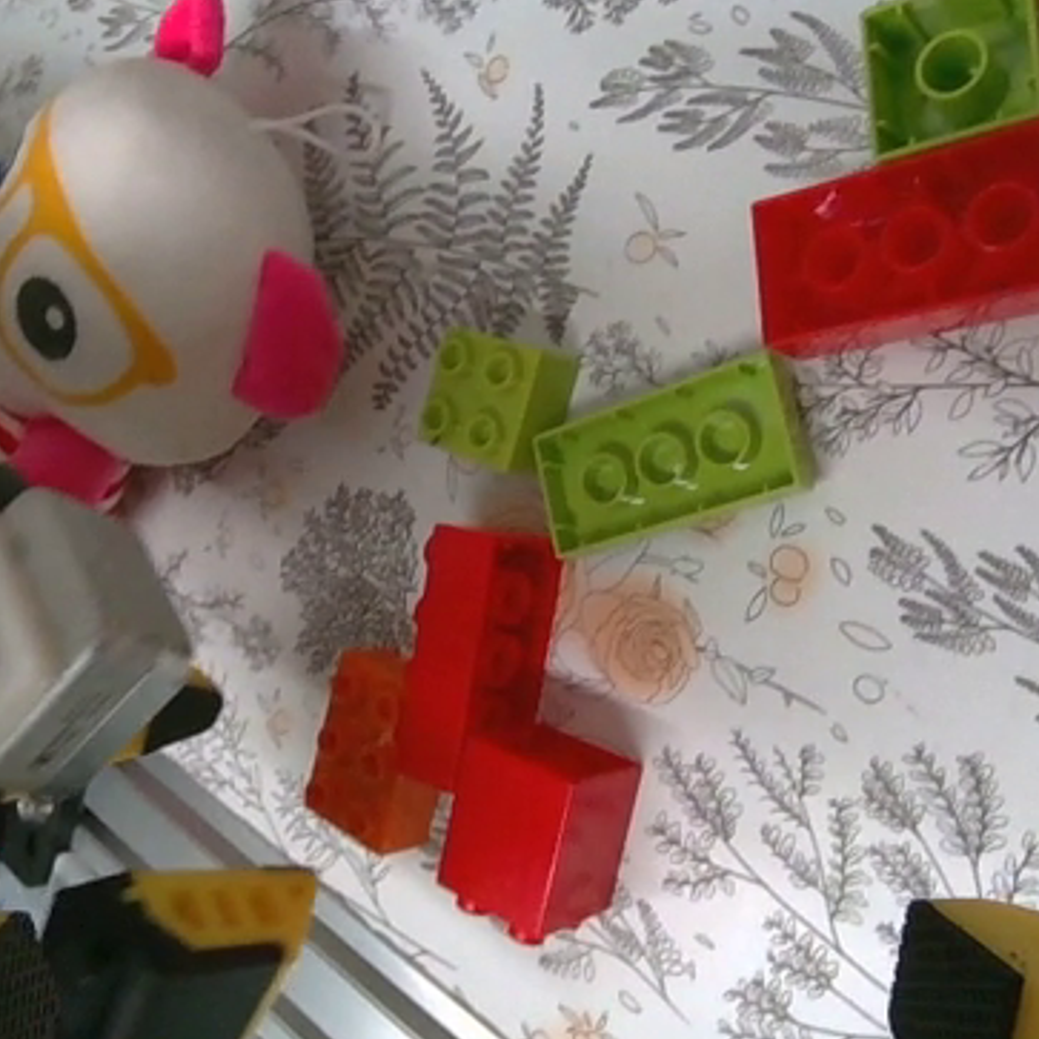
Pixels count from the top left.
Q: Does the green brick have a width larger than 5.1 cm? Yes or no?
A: no
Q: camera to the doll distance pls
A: 28.8 cm
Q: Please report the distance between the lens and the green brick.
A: 26.3 cm
